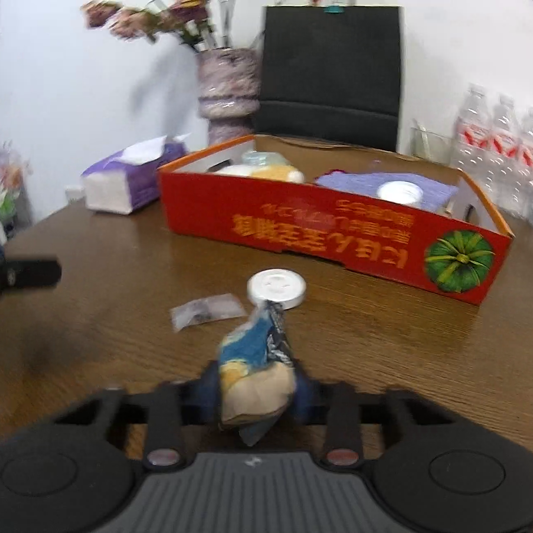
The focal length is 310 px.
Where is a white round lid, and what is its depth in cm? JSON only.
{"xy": [276, 288], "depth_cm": 22.5}
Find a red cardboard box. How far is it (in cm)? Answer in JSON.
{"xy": [326, 233], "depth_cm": 24.3}
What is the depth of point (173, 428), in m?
0.07
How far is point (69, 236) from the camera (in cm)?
33.9
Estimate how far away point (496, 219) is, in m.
0.20
